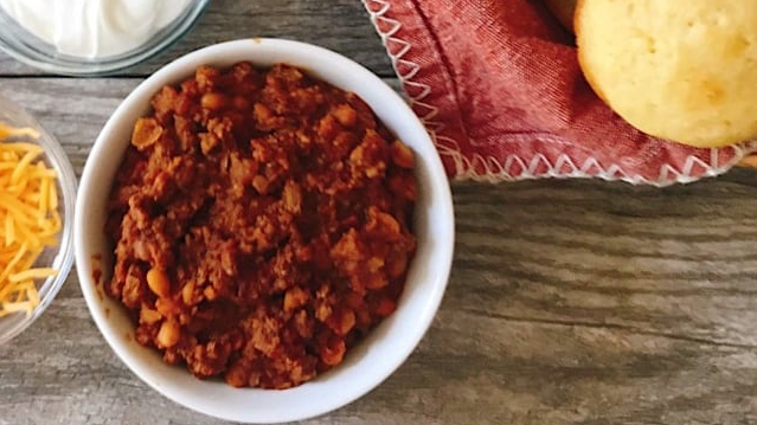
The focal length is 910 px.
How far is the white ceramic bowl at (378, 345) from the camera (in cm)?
26.4
